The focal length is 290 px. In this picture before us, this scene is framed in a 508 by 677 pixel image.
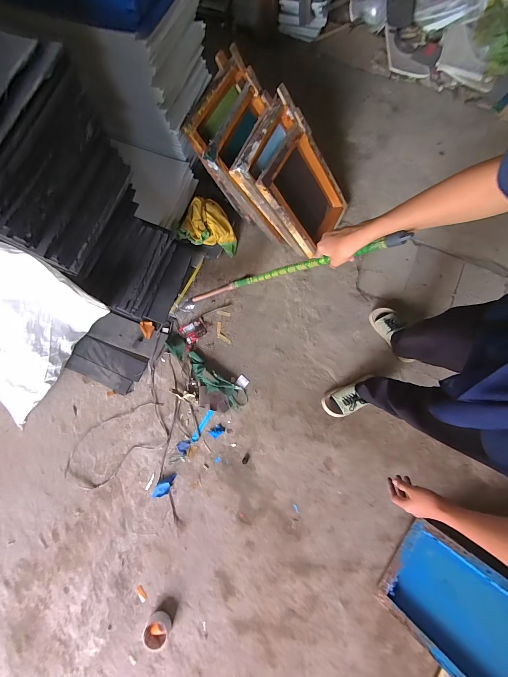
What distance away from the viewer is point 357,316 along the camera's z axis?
47.77 inches

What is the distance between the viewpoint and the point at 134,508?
1.06 metres

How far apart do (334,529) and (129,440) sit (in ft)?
2.75

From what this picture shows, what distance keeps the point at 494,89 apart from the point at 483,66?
0.13 meters

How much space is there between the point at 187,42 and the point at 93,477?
1.48m

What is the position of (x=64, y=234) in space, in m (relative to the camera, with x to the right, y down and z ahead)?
(-0.405, -0.223, 0.610)

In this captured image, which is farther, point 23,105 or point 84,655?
point 84,655

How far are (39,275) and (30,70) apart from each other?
0.53 metres

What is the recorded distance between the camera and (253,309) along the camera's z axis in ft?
4.03

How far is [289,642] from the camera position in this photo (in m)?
0.97

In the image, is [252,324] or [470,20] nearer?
[252,324]

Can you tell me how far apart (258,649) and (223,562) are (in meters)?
0.28

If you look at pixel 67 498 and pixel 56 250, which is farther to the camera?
pixel 67 498

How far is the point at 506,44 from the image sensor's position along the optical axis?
142.6 centimetres

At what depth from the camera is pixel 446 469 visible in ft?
3.51

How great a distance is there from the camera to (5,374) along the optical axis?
980 millimetres

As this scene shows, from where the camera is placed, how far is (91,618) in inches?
38.92

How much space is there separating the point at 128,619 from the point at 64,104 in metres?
1.46

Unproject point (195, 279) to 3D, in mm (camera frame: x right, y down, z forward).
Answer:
(-258, -256, 1248)

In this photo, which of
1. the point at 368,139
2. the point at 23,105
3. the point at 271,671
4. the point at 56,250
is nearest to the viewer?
the point at 23,105

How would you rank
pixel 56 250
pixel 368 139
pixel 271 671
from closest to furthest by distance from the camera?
pixel 56 250, pixel 271 671, pixel 368 139

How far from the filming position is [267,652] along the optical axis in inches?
37.79

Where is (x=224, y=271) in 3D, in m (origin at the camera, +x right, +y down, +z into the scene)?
(-0.133, -0.305, 1.291)
